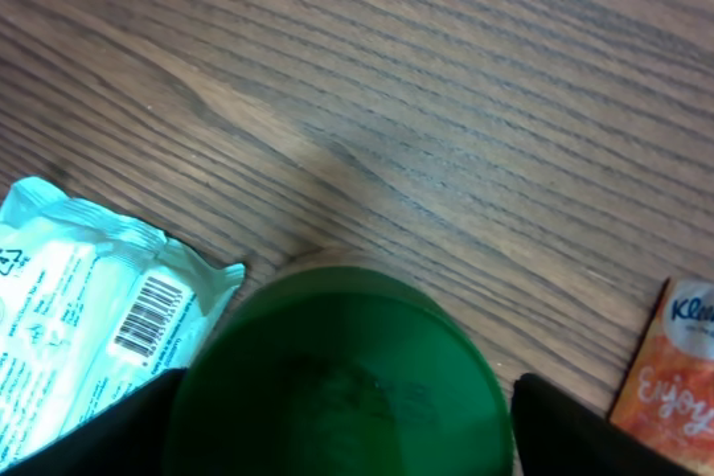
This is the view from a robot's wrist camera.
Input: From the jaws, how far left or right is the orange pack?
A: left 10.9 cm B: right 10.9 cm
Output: B
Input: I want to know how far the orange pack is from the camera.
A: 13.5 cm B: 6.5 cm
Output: A
